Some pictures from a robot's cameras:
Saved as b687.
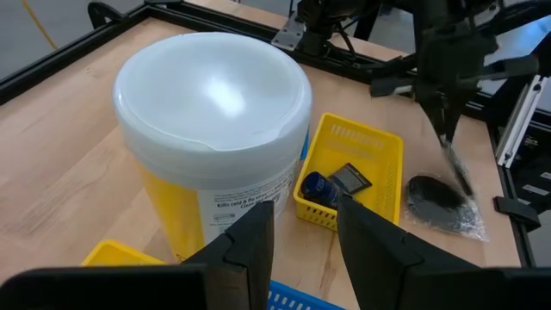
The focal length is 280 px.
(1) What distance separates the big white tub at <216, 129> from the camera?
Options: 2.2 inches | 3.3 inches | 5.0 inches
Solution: 5.0 inches
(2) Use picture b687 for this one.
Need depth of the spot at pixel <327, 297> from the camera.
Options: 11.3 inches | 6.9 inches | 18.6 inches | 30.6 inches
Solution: 11.3 inches
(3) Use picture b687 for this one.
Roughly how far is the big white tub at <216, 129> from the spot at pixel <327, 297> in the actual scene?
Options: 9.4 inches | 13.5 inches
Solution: 9.4 inches
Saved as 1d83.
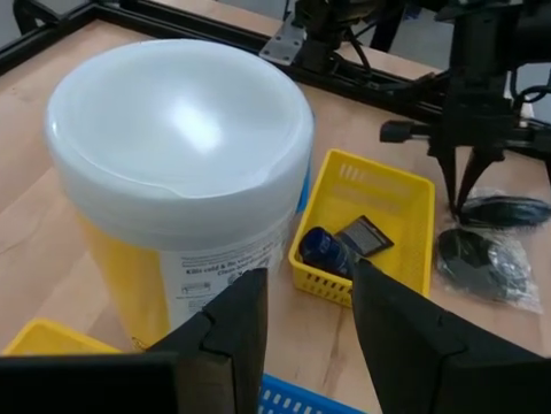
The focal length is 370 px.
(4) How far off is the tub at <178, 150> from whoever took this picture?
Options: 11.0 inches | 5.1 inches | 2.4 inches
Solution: 5.1 inches
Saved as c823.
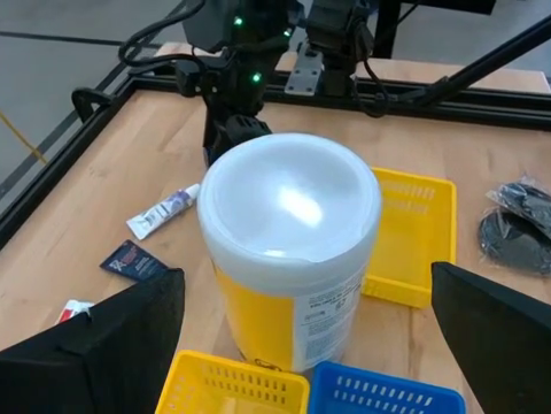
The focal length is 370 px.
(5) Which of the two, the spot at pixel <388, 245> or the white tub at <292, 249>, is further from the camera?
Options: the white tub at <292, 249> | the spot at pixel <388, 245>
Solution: the spot at pixel <388, 245>
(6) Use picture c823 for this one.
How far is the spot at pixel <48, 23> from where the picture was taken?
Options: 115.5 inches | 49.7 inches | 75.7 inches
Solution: 115.5 inches
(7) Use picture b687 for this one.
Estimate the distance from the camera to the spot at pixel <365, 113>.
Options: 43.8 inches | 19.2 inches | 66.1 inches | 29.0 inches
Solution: 19.2 inches
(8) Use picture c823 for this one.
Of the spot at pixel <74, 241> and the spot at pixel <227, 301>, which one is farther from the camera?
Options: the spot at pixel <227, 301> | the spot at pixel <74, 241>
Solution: the spot at pixel <74, 241>
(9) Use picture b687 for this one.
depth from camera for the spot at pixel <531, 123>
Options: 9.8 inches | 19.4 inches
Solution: 19.4 inches
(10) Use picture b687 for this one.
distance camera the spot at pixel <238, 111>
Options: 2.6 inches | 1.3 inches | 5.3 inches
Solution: 5.3 inches
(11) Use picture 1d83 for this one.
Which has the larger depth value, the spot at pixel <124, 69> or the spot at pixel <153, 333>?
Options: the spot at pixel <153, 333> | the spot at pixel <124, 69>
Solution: the spot at pixel <153, 333>
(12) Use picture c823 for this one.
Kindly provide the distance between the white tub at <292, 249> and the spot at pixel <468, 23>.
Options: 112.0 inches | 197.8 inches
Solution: 112.0 inches
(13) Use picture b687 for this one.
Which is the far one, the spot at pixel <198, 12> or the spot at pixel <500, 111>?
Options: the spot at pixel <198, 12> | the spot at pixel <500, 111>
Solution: the spot at pixel <198, 12>
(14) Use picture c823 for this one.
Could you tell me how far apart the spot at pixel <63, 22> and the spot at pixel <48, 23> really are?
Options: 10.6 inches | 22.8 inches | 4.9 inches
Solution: 4.9 inches
